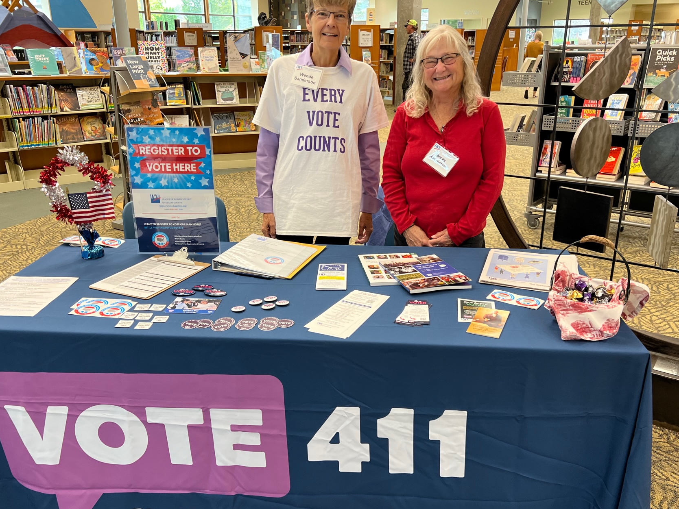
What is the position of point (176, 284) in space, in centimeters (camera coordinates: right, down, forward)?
(-53, 10, 178)

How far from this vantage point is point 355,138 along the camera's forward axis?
2208 millimetres

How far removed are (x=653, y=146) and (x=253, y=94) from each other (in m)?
6.04

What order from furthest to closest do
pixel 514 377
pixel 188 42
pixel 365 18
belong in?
pixel 365 18
pixel 188 42
pixel 514 377

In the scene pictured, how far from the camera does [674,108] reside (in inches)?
170

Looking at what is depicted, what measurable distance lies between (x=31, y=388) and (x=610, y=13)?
2402mm

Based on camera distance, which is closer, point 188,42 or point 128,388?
point 128,388

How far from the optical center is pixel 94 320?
60.3 inches

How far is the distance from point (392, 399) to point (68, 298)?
3.33 feet

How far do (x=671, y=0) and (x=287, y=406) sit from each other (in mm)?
27828

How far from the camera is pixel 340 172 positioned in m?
2.21

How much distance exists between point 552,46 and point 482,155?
3147mm

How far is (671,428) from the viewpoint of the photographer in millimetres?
2317

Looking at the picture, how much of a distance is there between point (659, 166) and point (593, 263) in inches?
88.1

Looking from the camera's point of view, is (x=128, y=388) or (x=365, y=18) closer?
(x=128, y=388)

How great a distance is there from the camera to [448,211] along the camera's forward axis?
217 centimetres

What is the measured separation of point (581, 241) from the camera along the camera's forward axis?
164cm

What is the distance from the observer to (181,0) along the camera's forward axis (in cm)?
1922

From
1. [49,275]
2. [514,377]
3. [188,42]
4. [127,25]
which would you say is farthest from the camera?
[188,42]

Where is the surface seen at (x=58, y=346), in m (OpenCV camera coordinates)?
(-0.75, 0.25, 1.47)

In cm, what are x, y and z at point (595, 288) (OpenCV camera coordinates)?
(70, 9, 150)

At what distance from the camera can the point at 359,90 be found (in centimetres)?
217

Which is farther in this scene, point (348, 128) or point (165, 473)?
point (348, 128)
